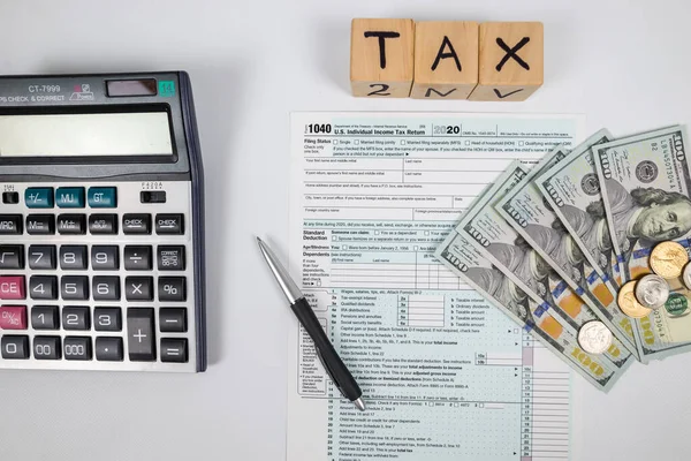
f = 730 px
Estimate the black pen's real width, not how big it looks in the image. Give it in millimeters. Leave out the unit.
10

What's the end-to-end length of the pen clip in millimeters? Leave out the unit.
41

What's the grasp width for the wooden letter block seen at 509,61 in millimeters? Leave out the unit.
43

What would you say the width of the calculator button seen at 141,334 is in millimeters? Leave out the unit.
18

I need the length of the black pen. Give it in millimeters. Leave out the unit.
142

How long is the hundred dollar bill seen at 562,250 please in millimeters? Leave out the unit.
149

